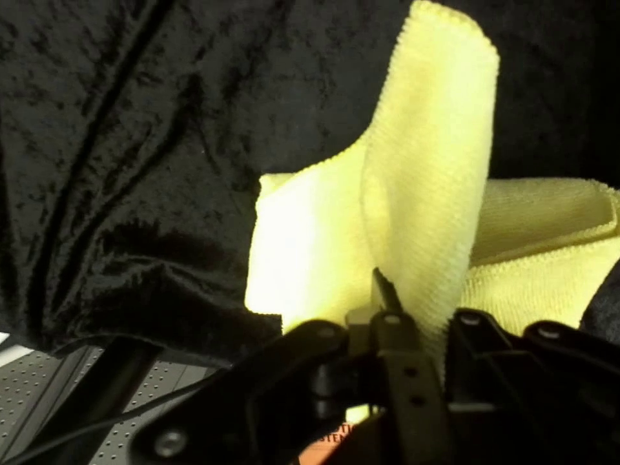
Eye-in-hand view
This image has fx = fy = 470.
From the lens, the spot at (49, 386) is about 35 in away.
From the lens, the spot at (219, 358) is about 11 in away.
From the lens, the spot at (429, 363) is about 4 in away.
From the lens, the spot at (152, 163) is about 10 in away.
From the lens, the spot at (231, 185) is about 10 in away.
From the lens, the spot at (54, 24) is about 9 in away.
